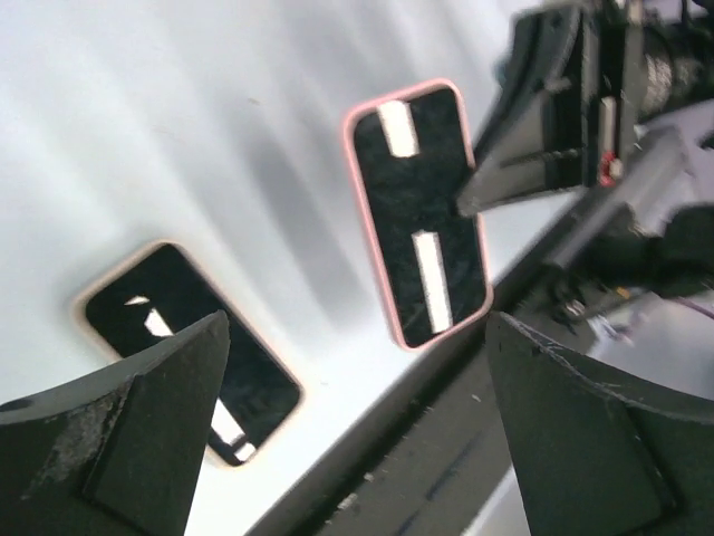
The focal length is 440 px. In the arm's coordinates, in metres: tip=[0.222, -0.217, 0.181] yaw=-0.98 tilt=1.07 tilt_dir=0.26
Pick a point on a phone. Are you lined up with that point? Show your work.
Phone: at (407, 145)
Going straight down, the gripper lands at: (227, 319)
Error right in the picture ≈ 0.062 m
Error up in the picture ≈ 0.092 m
Picture right, in the arm's axes = (cos(yaw), sin(yaw)) = (cos(-0.98), sin(-0.98)) = (0.557, -0.830)
Picture up, in the arm's axes = (-sin(yaw), cos(yaw)) = (0.830, 0.557)
Move = error right × picture right + error up × picture up = 0.062 × (0.557, -0.830) + 0.092 × (0.830, 0.557) = (0.111, 0.000) m
New position = tip + move = (0.222, -0.217) + (0.111, 0.000) = (0.333, -0.217) m
Distance to move = √(0.111² + 0.000²) = 0.111 m
Lined up (within 0.02 m)? 0.111 ≥ 0.02, so no
